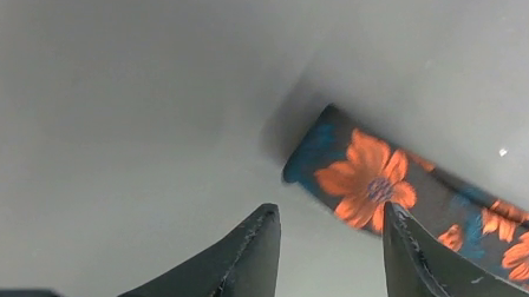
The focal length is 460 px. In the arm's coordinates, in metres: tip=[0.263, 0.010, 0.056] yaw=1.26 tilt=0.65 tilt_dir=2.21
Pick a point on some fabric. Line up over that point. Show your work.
Fabric: at (356, 171)
Spot straight below the gripper: (294, 177)
Error right in the picture: about 0.022 m
Error up in the picture: about 0.002 m
Picture right, in the arm's axes = (cos(yaw), sin(yaw)) = (cos(1.26), sin(1.26)) = (0.306, 0.952)
Picture up, in the arm's axes = (-sin(yaw), cos(yaw)) = (-0.952, 0.306)
Move = error right * picture right + error up * picture up = 0.022 * (0.306, 0.952) + 0.002 * (-0.952, 0.306) = (0.005, 0.022) m
Goal = tip + move = (0.263, 0.010) + (0.005, 0.022) = (0.268, 0.032) m
Length of the move = sqrt(0.005^2 + 0.022^2) = 0.023 m
Lined up to begin with (within 0.02 m)? 0.023 >= 0.02, so no
